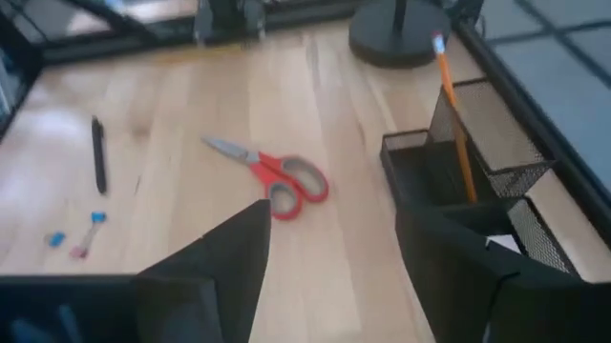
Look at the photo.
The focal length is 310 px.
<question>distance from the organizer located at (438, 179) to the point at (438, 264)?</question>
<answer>27.8 cm</answer>
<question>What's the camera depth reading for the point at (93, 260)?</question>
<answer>33.0 cm</answer>
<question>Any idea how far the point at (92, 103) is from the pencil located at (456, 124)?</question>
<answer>52.3 cm</answer>
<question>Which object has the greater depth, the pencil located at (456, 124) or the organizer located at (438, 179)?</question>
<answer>the organizer</answer>
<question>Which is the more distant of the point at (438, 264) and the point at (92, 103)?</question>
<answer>the point at (92, 103)</answer>
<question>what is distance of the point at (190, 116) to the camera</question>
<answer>44.5 cm</answer>
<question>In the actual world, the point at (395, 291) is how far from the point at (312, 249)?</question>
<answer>8.8 cm</answer>
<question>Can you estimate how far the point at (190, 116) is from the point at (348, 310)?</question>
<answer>33.5 cm</answer>
